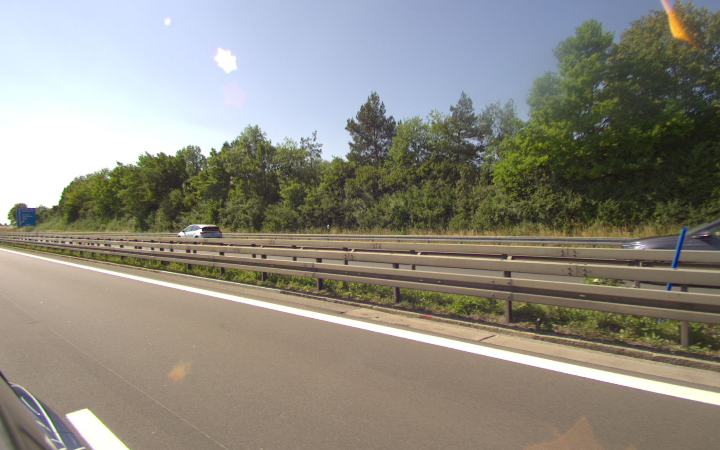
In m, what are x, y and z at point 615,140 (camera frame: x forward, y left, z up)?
(20.70, -13.49, 4.32)

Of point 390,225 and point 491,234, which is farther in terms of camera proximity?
point 390,225

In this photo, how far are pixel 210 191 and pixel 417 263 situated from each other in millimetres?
46733

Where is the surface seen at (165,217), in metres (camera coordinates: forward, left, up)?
(55.15, 28.14, 1.08)

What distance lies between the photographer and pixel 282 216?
38248 mm

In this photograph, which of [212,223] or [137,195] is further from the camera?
[137,195]

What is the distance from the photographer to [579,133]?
79.9 ft

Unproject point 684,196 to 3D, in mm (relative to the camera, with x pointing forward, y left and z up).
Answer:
(19514, -16088, 1354)

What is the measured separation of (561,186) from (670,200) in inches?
202

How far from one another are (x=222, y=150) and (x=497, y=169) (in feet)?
121

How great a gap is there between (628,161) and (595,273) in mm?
20266

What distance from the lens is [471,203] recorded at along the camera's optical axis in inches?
1032

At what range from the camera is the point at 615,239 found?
16.0 m

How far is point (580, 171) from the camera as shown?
2143 centimetres

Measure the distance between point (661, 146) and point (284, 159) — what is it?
29.3 meters

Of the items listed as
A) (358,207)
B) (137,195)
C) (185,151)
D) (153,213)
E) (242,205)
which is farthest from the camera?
(137,195)

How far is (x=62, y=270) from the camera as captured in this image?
1418 centimetres

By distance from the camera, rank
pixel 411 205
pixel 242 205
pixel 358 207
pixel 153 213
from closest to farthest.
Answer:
pixel 411 205 < pixel 358 207 < pixel 242 205 < pixel 153 213

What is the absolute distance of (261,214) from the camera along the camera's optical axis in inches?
1619

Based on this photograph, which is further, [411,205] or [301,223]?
[301,223]

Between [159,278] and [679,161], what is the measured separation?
23.9 m

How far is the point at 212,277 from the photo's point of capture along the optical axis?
1089cm

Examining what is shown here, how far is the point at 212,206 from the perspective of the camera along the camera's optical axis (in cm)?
4741
